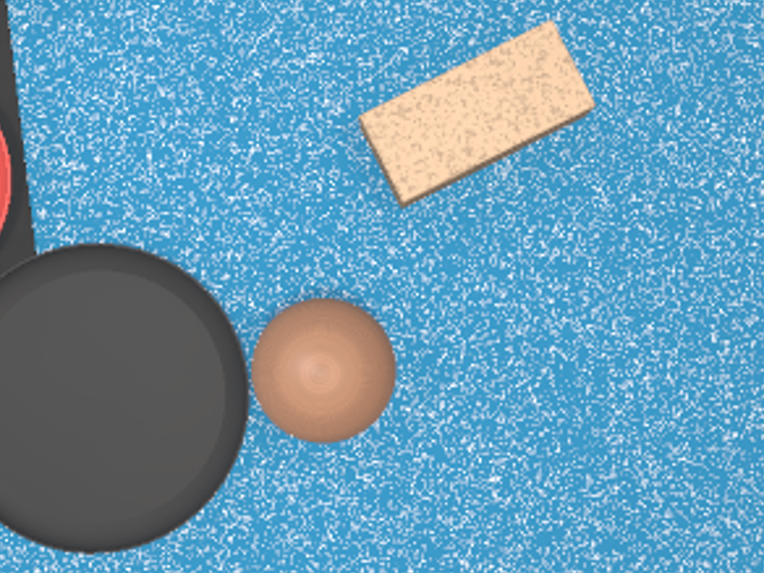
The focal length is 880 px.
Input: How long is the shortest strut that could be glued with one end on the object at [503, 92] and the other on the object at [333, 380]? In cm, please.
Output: 5.4
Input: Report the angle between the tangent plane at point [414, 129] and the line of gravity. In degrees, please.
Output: 90
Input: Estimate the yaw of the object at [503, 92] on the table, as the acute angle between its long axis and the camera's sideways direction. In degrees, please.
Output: 27
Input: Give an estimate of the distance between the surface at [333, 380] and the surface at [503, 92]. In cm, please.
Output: 16.0
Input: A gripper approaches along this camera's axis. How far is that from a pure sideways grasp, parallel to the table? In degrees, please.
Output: 87
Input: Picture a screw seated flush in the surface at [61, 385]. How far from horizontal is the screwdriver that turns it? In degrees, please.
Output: 90
